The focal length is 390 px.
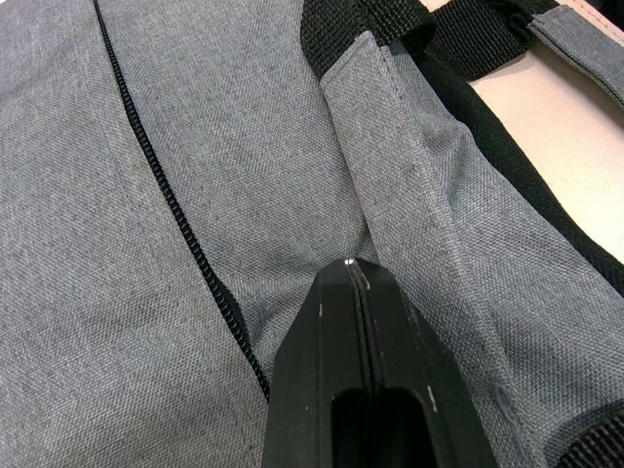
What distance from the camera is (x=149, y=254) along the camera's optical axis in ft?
0.319

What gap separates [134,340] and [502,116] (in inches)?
5.14

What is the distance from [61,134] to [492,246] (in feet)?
0.412

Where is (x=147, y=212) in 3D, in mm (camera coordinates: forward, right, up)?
(101, -44, 6)

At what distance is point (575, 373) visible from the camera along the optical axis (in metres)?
0.076

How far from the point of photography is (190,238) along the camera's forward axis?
0.098 metres

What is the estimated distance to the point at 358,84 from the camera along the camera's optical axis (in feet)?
0.307

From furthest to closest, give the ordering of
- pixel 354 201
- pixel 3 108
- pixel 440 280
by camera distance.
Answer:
pixel 3 108, pixel 354 201, pixel 440 280

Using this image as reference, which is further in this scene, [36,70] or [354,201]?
[36,70]

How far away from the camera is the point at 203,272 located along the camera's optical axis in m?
0.096

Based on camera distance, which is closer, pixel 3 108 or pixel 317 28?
pixel 317 28

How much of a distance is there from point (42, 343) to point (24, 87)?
0.090 m

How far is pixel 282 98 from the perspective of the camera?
108mm

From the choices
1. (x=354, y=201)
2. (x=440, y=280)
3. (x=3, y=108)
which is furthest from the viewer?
(x=3, y=108)

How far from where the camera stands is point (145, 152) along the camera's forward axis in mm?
106

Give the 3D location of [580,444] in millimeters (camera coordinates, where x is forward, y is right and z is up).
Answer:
(71, 50, -40)

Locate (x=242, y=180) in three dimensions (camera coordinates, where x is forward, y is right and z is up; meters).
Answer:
(0.102, -0.019, 0.014)

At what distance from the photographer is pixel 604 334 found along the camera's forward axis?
0.079m

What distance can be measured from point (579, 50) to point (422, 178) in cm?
9.2

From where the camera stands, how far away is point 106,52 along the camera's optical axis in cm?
12.2

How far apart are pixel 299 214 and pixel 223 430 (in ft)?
0.176

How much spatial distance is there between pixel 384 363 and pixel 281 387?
0.057 ft

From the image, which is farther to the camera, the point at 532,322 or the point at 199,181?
the point at 199,181
